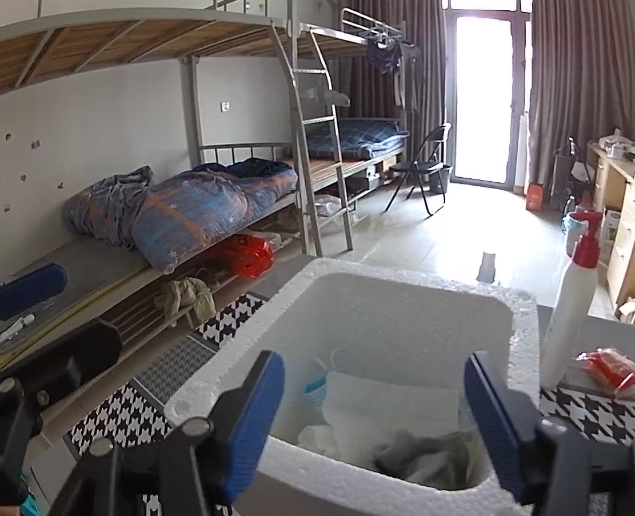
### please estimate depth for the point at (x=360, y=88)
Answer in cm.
370.8 centimeters

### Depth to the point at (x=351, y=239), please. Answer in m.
2.360 meters

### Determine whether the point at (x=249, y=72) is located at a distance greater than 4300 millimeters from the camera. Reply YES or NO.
NO

